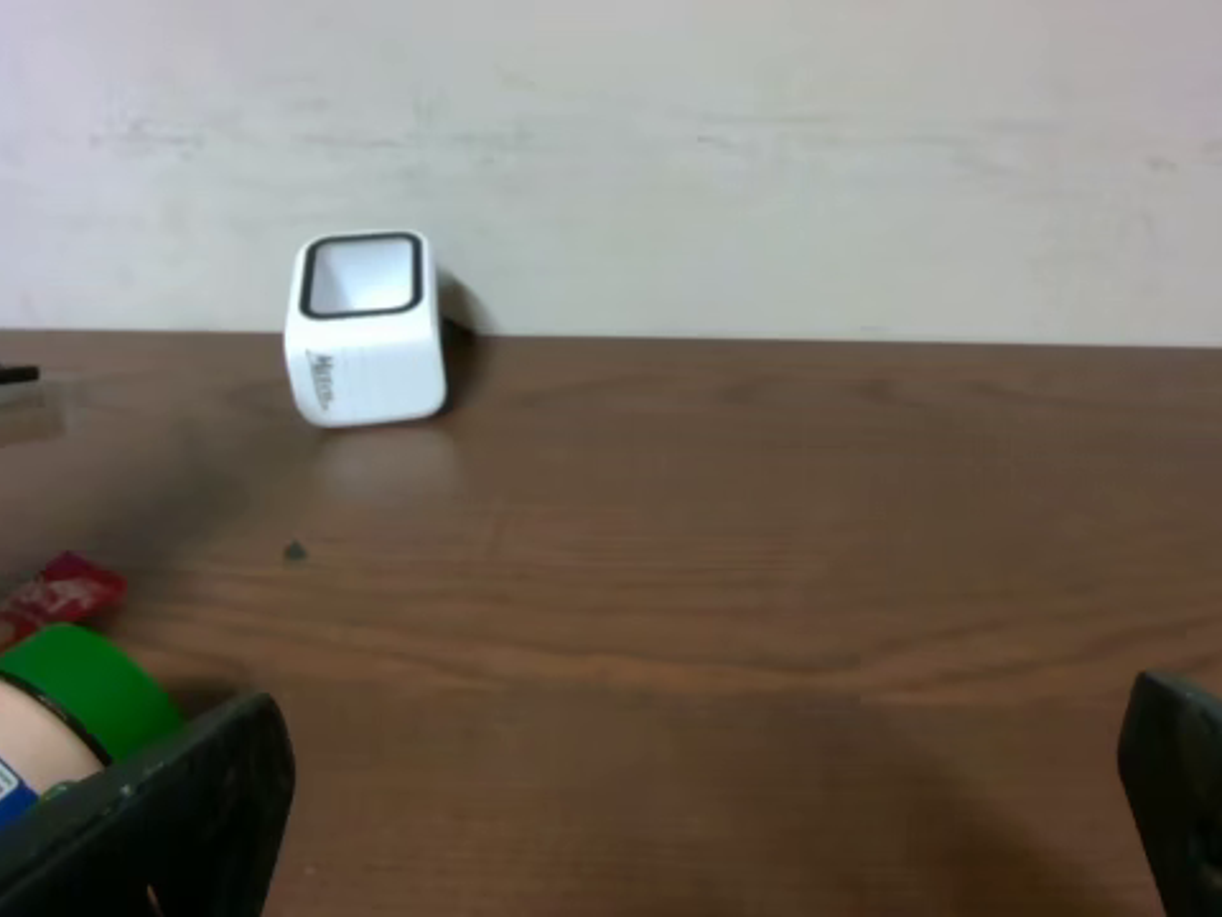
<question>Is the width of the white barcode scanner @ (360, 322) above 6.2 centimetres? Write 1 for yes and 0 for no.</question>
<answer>1</answer>
